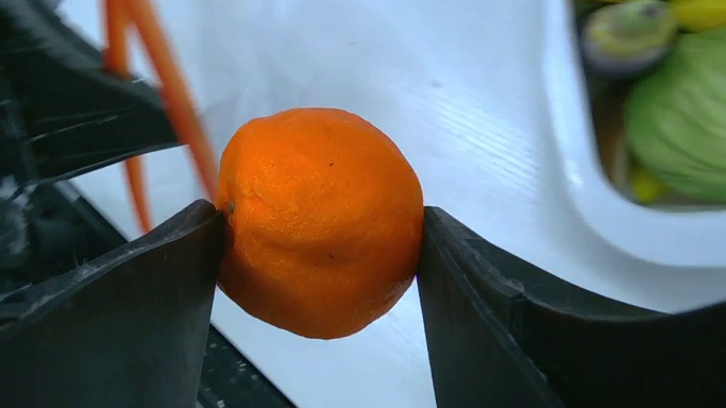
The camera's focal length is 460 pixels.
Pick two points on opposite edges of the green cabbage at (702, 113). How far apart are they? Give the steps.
True span ≈ 8.2 cm
Endpoints: (702, 33), (702, 200)
Span in the image = 200 − 33 = 167 px
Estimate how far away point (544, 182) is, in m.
0.349
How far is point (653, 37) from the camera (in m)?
0.178
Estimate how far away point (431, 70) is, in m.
0.398
